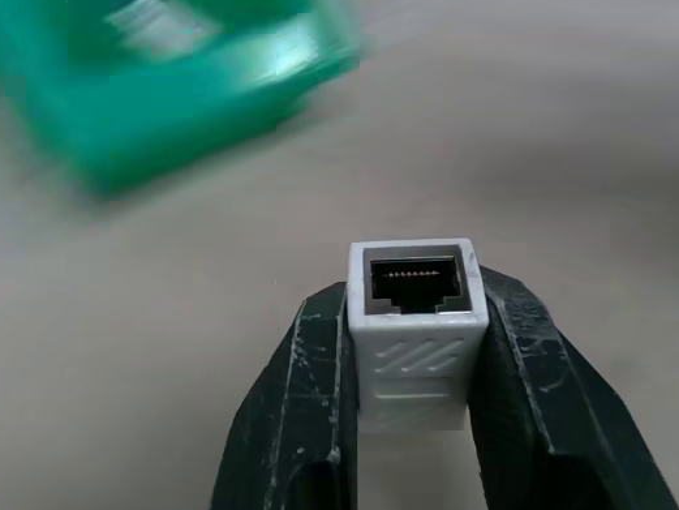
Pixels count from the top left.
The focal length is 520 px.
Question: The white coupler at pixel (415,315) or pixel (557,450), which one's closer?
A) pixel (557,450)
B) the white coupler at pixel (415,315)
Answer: A)

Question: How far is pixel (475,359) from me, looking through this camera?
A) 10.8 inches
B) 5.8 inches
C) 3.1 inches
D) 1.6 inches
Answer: C)

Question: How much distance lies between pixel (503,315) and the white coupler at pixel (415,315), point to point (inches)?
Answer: 0.5 inches

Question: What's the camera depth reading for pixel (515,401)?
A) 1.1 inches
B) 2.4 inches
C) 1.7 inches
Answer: B)

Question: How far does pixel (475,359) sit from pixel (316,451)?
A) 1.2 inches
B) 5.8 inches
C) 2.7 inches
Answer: A)

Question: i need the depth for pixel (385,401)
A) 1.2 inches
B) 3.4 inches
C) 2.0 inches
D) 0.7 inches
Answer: B)

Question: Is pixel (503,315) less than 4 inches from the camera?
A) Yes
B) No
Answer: A)

